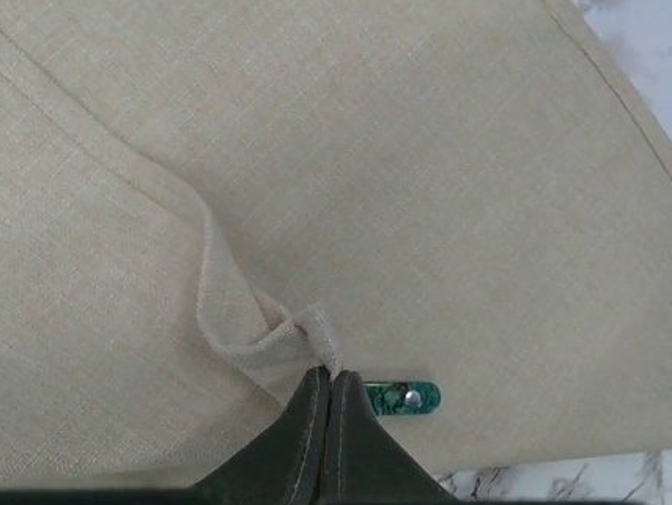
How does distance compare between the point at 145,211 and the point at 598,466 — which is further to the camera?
the point at 598,466

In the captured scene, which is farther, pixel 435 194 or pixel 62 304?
pixel 435 194

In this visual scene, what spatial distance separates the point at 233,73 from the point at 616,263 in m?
0.176

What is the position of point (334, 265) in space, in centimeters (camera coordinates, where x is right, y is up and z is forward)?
(0.0, -0.5, 22.3)

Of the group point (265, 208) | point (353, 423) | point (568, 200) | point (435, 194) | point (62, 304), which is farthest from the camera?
point (568, 200)

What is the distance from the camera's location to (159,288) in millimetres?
204

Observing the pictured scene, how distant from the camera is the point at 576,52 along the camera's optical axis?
261mm

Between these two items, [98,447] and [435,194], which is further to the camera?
[435,194]

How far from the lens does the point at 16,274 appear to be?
0.190 m

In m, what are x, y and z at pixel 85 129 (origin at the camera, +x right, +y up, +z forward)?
(-0.078, 0.038, 0.198)

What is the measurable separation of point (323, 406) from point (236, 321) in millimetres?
89

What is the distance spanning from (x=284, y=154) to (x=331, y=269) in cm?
4.3

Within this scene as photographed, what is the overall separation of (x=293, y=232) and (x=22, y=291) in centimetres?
8.8

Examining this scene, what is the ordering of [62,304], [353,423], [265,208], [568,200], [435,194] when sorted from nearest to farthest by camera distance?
1. [353,423]
2. [62,304]
3. [265,208]
4. [435,194]
5. [568,200]

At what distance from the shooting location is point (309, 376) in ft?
0.449

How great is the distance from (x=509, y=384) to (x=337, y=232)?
0.308ft

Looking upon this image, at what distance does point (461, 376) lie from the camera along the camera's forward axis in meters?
0.237

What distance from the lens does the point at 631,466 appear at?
0.261 meters

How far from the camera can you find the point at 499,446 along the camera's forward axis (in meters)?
0.240

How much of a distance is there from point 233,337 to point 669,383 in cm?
20.0

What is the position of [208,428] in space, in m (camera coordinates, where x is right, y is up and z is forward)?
(-0.043, -0.059, 0.204)

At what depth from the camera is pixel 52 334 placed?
19.3cm

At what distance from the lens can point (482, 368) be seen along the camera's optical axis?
240mm
